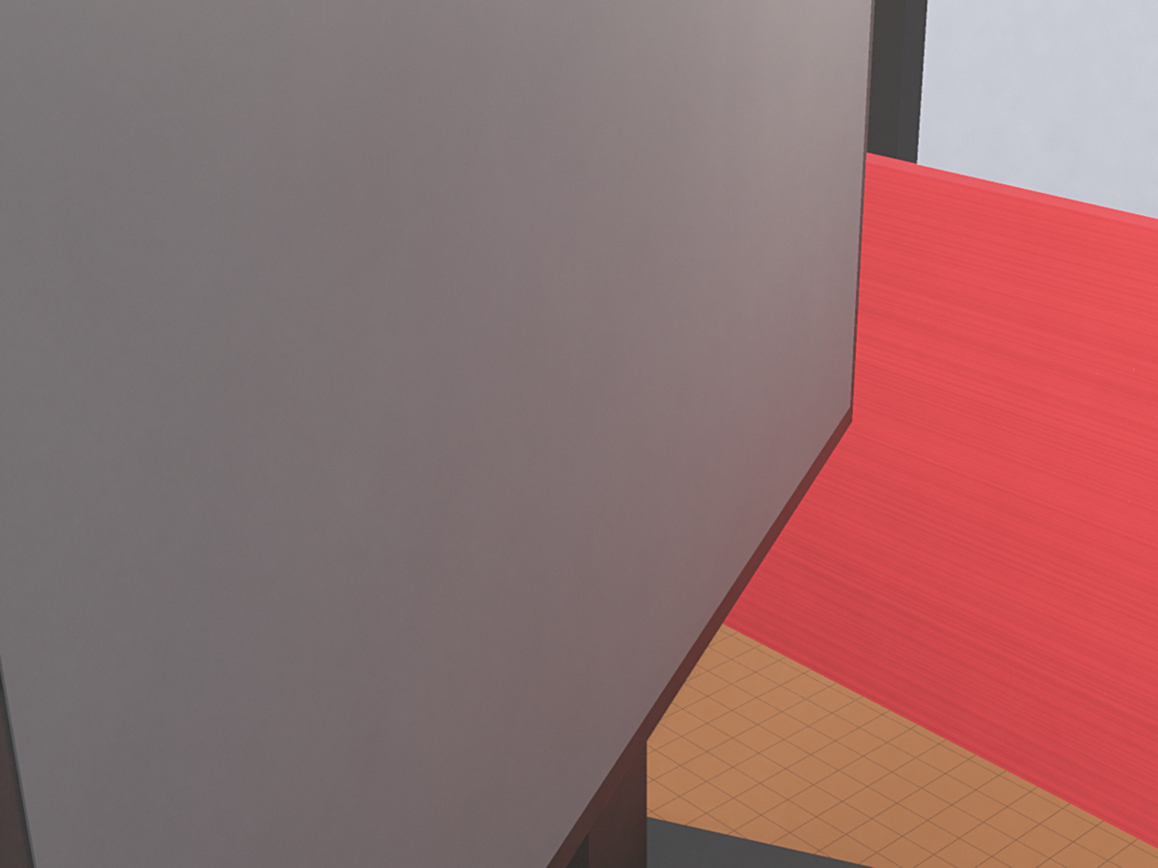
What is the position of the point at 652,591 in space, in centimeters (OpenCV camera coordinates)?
(2.3, 4.9, 53.5)

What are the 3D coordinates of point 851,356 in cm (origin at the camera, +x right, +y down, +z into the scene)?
(12.3, -3.5, 77.0)

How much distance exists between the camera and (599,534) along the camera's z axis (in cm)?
48.0

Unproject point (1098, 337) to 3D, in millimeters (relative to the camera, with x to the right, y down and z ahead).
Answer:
(323, -60, 1061)

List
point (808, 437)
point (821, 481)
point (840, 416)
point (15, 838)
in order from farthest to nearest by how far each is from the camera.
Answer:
point (821, 481), point (840, 416), point (808, 437), point (15, 838)

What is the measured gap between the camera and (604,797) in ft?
1.702

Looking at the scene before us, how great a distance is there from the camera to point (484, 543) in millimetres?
404

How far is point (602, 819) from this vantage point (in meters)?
0.551

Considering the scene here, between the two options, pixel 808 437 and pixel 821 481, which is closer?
pixel 808 437

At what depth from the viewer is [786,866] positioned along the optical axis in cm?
67.0

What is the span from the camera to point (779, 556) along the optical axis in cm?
134.2

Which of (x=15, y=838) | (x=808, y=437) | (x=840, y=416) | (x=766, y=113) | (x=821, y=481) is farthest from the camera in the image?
(x=821, y=481)

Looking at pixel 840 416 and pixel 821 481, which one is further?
pixel 821 481

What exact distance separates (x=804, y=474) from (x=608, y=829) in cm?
20.9

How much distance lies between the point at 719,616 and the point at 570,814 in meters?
0.145

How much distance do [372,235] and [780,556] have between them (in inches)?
40.84

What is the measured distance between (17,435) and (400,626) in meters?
0.139

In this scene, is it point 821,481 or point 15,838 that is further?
point 821,481

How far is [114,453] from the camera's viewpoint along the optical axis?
0.862ft

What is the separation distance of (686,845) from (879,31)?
234.7 centimetres

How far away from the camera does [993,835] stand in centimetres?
70.2

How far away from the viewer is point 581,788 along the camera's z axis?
0.495 m

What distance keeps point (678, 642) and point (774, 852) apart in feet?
0.497
